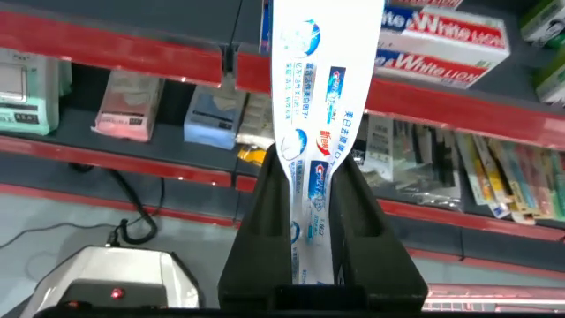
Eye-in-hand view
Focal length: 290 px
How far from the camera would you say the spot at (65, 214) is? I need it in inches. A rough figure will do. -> 40
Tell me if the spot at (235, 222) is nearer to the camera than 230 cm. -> yes
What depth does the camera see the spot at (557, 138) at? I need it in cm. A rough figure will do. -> 33
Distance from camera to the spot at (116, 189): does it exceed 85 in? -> no
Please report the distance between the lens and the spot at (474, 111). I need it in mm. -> 316
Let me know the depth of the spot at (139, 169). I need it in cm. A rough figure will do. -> 68
